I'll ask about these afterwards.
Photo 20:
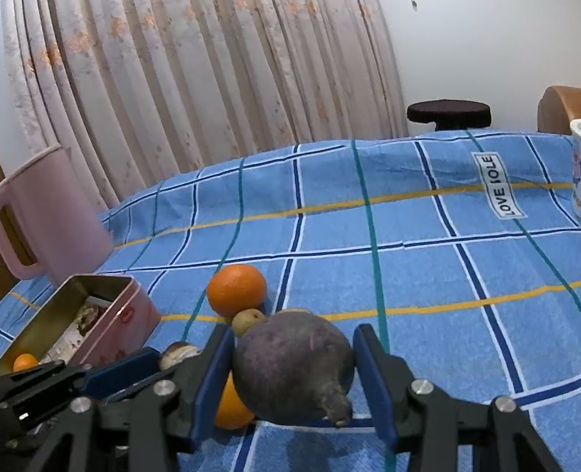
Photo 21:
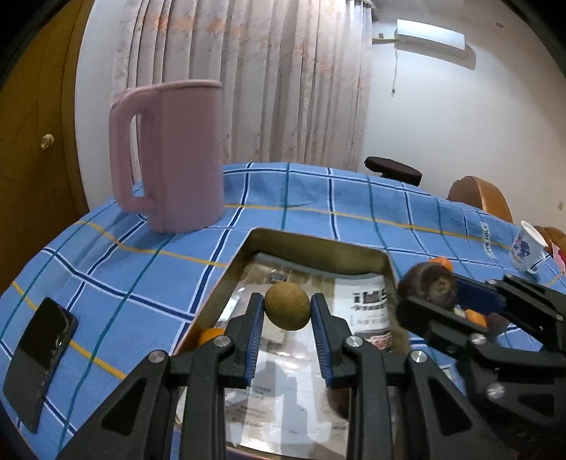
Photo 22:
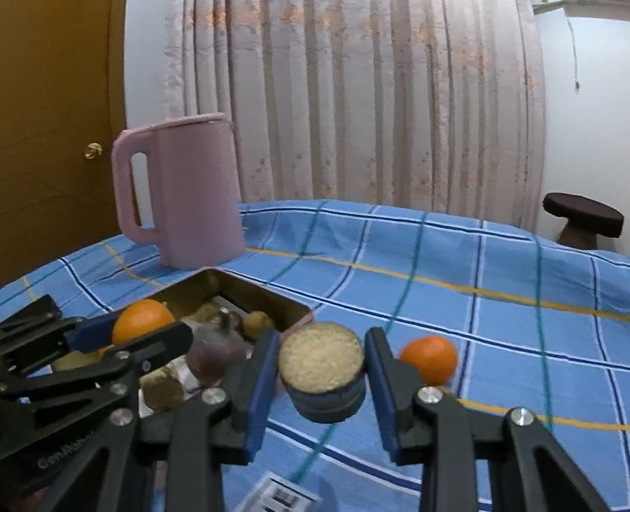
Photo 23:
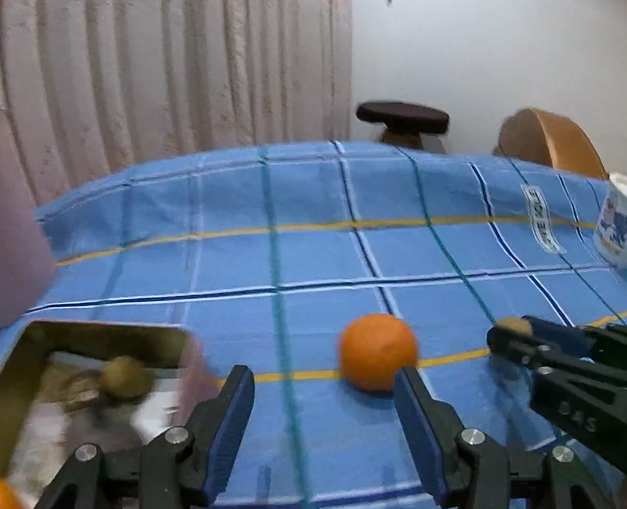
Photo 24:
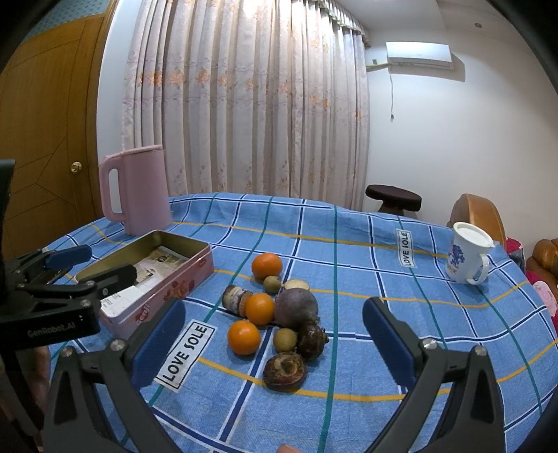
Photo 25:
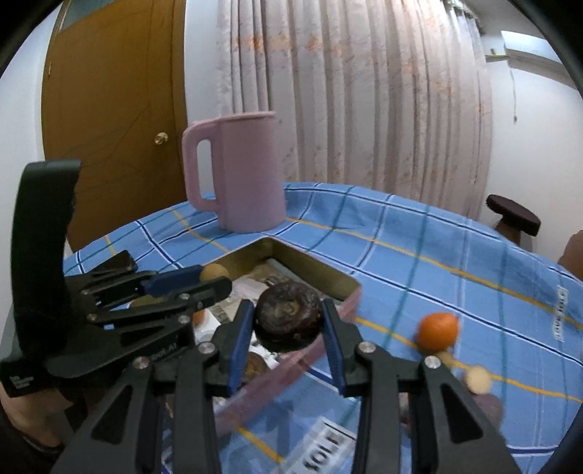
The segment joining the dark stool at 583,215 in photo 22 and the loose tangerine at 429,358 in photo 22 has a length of 193.6 cm.
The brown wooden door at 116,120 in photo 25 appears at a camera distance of 64.8 cm.
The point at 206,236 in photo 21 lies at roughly 28.9 cm from the camera.
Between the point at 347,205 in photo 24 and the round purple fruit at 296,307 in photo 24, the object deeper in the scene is the point at 347,205 in photo 24.
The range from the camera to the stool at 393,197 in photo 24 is 177.7 cm.
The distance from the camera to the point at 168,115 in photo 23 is 103.0 cm.
